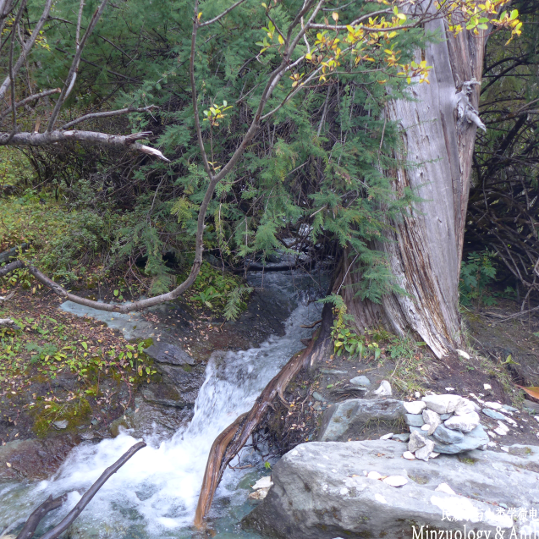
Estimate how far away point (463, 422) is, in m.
3.559
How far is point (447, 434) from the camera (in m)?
3.514
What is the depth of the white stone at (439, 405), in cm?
382.8
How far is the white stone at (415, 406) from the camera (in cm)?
391.2
